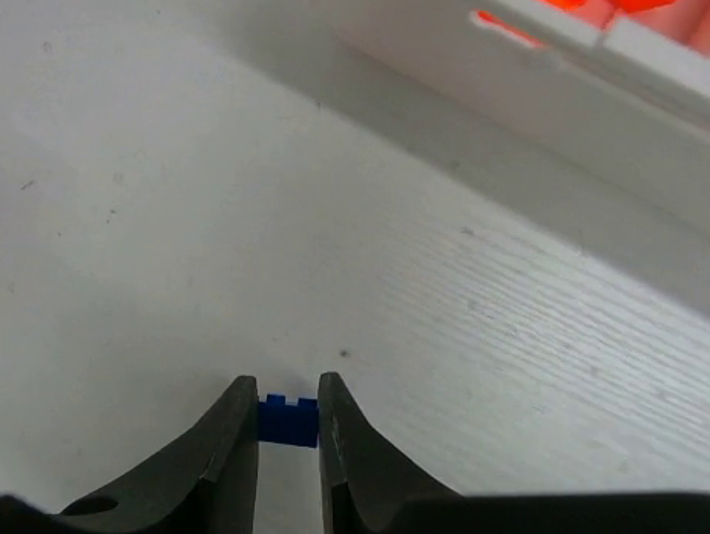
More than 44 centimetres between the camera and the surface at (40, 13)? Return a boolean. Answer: false
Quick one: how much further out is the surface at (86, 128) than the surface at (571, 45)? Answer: That's about 6.3 centimetres.
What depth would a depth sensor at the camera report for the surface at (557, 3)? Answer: Roughly 17.4 centimetres.
